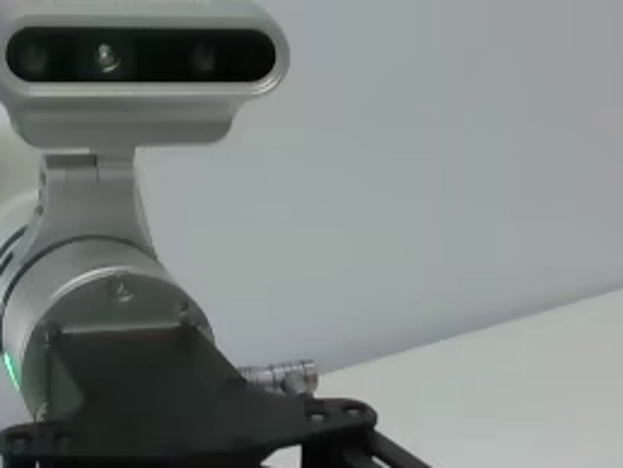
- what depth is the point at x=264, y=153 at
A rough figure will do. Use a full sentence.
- Measured from the camera, the point at x=264, y=153 is 920 millimetres away.
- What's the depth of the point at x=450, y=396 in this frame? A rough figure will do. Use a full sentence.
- Seen from the camera, the point at x=450, y=396 lies at a depth of 837 millimetres.
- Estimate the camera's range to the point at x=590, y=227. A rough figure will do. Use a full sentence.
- From where the picture was taken, the point at x=590, y=227 is about 980 millimetres away.
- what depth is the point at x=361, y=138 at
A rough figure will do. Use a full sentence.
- The estimated depth of the point at x=361, y=138 from the camera is 933 millimetres.
